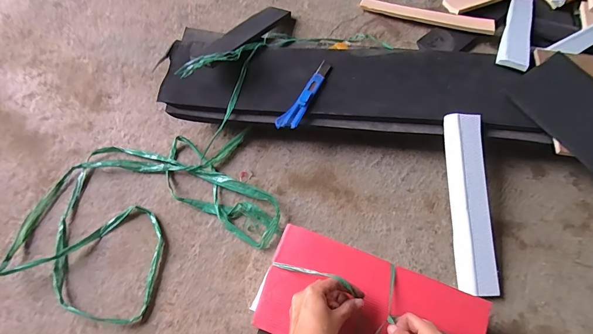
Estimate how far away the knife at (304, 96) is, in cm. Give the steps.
Opposite edges: (329, 64), (277, 128)
Real span across the line of sight ≈ 14.5 cm
Span in the image = sqrt((329 - 277)^2 + (128 - 64)^2) = 82 px
Focal length ≈ 340 px
Distance = focal length * real span / span in the image = 340 * 14.5 / 82 = 60.1 cm
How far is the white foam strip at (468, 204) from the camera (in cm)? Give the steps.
Opposite edges: (459, 113), (479, 296)
Real span across the line of sight ≈ 29.8 cm
Span in the image = sqrt((479 - 459)^2 + (296 - 113)^2) = 184 px
Distance = focal length * real span / span in the image = 340 * 29.8 / 184 = 55.1 cm
